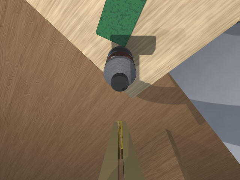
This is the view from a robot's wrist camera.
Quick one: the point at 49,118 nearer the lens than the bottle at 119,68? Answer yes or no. no
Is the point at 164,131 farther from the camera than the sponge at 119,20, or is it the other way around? It's the point at 164,131.
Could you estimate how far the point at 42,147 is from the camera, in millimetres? Roughly 1668 mm.
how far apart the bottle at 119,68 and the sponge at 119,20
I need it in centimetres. Straight line: 10.6 cm.
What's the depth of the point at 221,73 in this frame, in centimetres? Estimated at 54.7 cm.
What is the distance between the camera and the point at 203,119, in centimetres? Somewhere near 140.4 cm.
